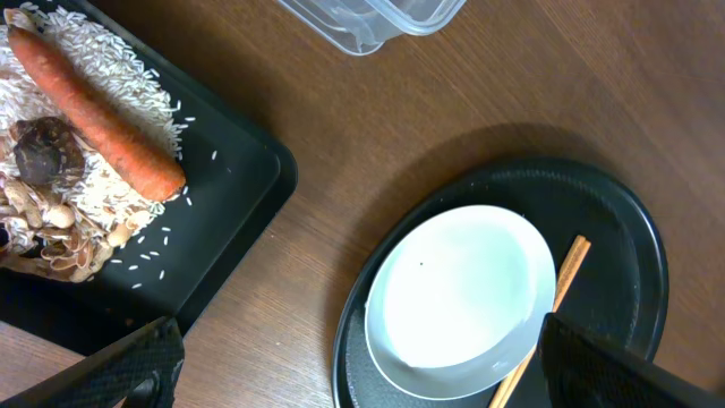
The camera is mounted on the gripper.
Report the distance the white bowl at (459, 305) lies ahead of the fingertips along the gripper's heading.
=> 19.8 centimeters
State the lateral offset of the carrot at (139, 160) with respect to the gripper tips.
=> Left by 13.7 centimeters
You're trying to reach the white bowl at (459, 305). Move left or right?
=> Right
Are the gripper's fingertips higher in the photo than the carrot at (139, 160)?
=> No
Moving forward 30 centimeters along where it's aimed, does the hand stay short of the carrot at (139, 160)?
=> No
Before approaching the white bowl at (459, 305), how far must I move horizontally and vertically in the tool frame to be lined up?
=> Right by 9.0 centimeters / down by 16.5 centimeters
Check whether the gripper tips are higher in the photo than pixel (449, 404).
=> Yes
